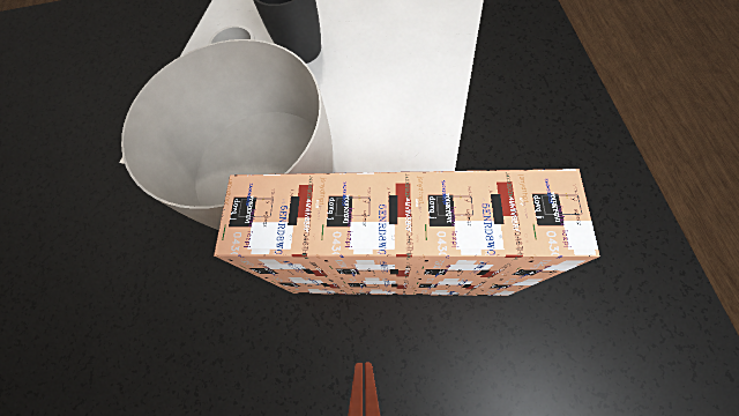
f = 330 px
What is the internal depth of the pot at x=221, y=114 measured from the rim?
~11 cm.
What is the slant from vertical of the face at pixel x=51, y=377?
~90 degrees.
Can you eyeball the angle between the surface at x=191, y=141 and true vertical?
~8 degrees.
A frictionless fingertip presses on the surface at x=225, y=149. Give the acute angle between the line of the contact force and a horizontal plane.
~90 degrees.
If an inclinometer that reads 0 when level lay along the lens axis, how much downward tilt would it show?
~68 degrees.
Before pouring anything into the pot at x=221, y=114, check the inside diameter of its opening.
~19 cm.
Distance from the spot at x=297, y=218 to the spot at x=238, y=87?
~28 cm.
